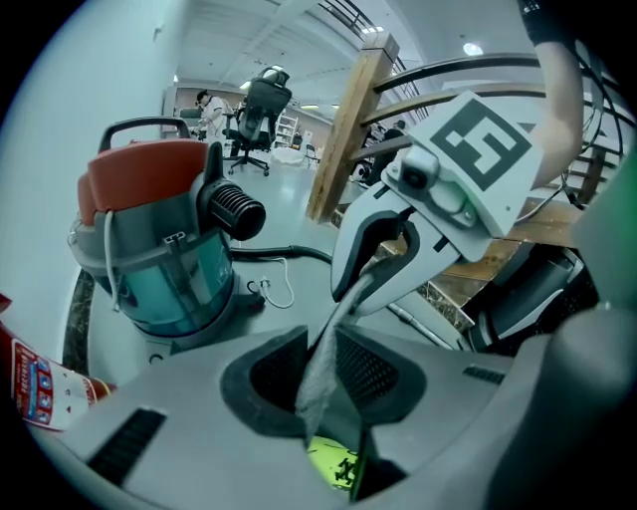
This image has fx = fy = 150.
viewer distance to the point at 225,166: 1.502 metres.
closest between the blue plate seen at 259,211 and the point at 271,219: Blue plate not visible.
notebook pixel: Not visible.
